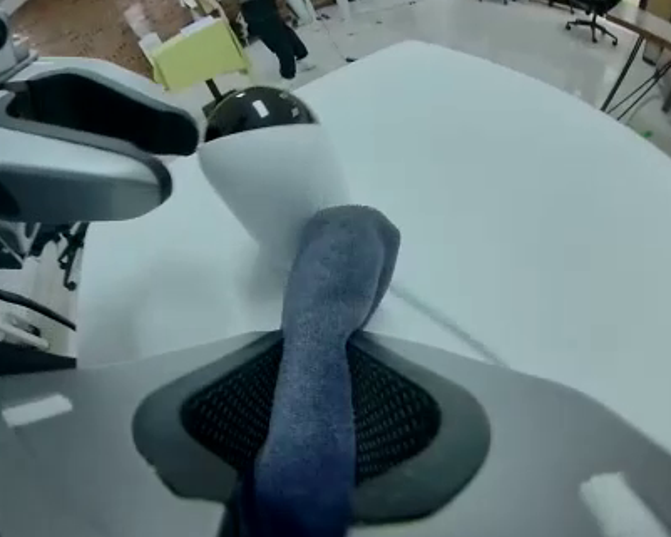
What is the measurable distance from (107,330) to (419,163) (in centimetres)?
33.4

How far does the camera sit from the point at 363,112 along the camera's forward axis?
0.819 ft

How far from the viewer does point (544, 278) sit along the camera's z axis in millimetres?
142

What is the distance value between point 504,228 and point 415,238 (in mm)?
65

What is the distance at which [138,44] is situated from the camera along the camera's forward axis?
6.945ft

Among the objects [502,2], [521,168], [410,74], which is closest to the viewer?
[521,168]

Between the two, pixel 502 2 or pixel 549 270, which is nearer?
pixel 549 270

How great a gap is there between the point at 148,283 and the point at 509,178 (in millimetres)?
334

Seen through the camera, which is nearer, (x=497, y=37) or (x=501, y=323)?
(x=501, y=323)

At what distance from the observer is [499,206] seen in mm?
170

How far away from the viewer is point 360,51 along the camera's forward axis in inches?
73.05

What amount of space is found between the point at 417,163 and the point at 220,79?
305.3cm

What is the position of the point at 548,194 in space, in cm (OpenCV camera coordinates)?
(16.9, -4.9, 16.3)

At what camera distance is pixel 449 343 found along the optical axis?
0.469 feet

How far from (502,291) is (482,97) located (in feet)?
0.74

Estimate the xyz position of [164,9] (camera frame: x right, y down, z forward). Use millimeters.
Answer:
(-2443, -3540, 1917)

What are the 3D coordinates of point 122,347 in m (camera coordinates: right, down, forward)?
(-0.184, 0.080, 0.185)

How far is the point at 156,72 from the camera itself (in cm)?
118.3

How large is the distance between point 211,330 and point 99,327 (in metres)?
0.15

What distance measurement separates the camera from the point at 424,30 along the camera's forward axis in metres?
1.84

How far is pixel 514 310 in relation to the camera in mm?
140

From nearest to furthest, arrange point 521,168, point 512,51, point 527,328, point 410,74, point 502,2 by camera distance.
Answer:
point 527,328 → point 521,168 → point 410,74 → point 512,51 → point 502,2

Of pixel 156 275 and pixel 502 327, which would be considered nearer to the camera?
pixel 502 327
